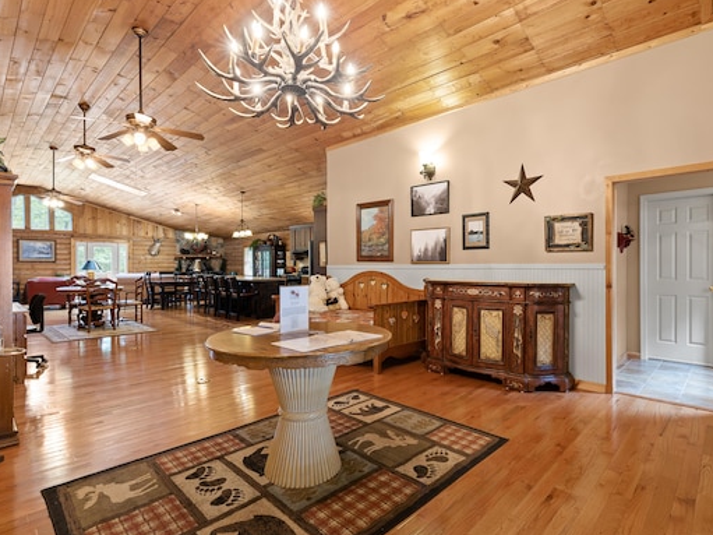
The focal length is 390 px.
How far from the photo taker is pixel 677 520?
1.68 m

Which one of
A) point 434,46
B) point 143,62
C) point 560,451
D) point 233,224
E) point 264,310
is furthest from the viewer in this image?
point 233,224

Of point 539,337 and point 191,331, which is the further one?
point 191,331

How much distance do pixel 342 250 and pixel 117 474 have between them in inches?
166

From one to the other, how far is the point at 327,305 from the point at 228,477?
345 cm

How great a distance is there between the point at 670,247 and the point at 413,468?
4327 millimetres

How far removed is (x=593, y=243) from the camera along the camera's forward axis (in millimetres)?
3515

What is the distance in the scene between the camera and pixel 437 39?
3.59 metres

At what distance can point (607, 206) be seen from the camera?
340 centimetres

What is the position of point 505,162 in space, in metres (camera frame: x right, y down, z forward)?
(1.64, -1.14, 4.12)

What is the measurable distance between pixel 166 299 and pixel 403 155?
8893mm

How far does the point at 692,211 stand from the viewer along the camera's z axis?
4.21 m

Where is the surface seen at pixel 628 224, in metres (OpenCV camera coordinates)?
(3.42, -0.54, 4.61)

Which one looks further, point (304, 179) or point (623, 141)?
point (304, 179)

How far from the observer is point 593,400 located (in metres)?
3.25

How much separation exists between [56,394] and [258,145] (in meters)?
4.38

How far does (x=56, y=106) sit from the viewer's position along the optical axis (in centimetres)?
600

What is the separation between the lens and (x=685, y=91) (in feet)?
9.83

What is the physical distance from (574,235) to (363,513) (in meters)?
3.13

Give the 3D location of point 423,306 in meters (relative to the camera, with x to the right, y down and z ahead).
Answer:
(0.85, 0.48, 4.73)

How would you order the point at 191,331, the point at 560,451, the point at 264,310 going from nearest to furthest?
the point at 560,451 < the point at 191,331 < the point at 264,310

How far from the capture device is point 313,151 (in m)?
6.47

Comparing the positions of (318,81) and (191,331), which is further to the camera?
(191,331)
